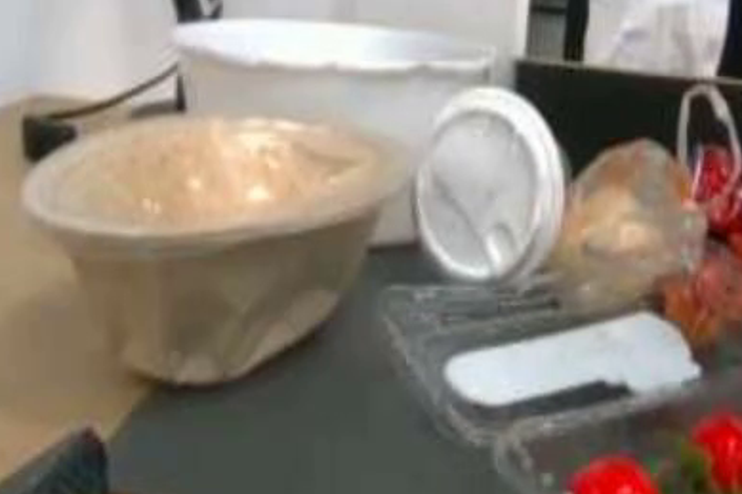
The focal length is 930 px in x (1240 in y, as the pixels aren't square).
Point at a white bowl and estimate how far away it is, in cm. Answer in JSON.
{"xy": [212, 233], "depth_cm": 33.1}
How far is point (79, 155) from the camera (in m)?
0.406
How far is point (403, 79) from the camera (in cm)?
52.1
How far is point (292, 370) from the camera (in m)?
0.412
